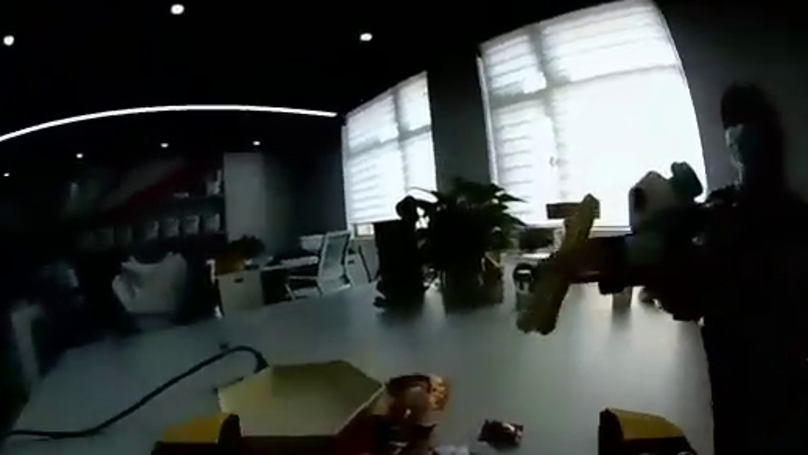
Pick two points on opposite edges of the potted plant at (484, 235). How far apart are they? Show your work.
True size: about 31.3 cm
Edges: (422, 260), (520, 222)
Apparent size = sqrt((520 - 422)^2 + (260 - 222)^2) = 105 px
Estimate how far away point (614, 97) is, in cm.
176.8
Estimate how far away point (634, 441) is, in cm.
7.5
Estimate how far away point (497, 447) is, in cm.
28.0
